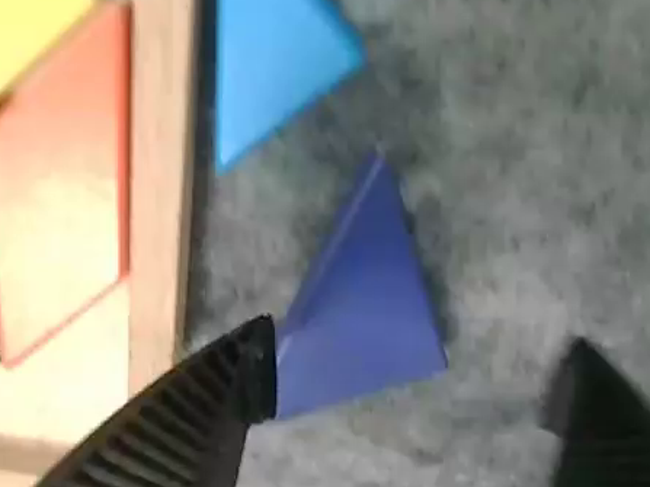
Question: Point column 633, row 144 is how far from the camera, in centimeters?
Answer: It's about 12.0 centimeters away.

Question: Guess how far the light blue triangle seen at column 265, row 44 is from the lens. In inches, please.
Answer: 4.2 inches or so.

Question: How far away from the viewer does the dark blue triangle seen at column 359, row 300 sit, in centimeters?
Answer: About 12.7 centimeters from the camera.

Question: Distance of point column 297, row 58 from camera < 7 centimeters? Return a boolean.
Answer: False

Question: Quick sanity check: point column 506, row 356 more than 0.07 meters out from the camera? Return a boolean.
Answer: True

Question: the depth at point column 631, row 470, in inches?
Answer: Somewhere near 3.5 inches.

